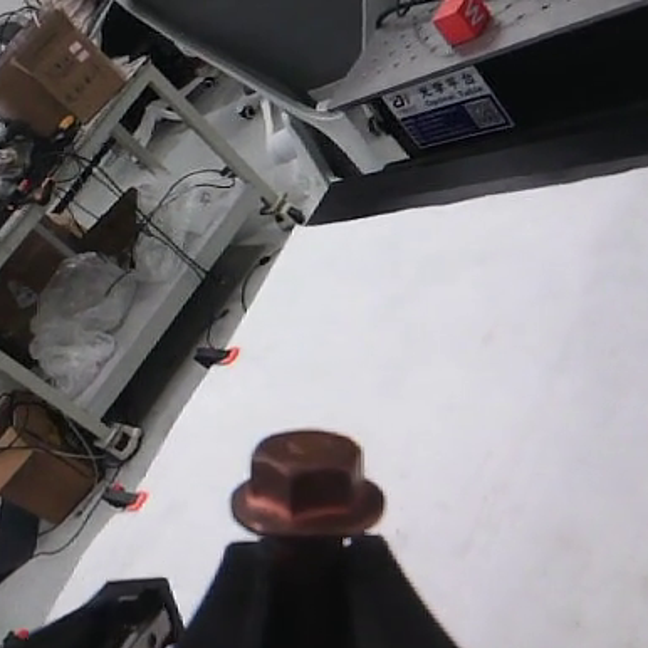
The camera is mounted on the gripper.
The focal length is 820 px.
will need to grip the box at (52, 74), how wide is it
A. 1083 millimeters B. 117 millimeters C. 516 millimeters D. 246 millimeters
D
